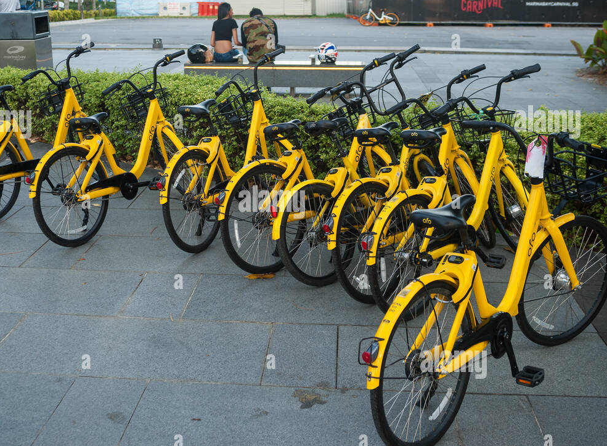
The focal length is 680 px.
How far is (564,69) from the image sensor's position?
15531 mm

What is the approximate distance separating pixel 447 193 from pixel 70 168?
2.89 m

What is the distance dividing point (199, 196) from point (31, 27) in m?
6.36

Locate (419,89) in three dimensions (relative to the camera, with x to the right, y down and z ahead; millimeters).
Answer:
(2052, -2369, 12179)

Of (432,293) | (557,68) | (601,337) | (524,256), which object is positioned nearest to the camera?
(432,293)

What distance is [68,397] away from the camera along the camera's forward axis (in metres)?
3.41

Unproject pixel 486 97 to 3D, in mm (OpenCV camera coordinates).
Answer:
(2834, -1945, 10686)

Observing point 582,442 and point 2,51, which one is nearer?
point 582,442

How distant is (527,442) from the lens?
10.3 feet

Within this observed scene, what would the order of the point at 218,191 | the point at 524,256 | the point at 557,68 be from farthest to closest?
1. the point at 557,68
2. the point at 218,191
3. the point at 524,256

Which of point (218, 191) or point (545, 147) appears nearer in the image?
point (545, 147)

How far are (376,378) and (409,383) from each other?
1.91 ft

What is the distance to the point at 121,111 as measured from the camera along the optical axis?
7.26m

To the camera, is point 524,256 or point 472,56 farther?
point 472,56

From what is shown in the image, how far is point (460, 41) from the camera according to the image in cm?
2269

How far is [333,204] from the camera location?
176 inches

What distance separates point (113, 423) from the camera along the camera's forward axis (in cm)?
321

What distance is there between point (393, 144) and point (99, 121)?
2470mm

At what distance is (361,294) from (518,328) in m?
0.98

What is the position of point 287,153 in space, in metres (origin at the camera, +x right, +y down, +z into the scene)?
(-0.11, -0.48, 4.69)

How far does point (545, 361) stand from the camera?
3.87m

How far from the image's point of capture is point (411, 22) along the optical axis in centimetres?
3126

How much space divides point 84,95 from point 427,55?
40.7ft
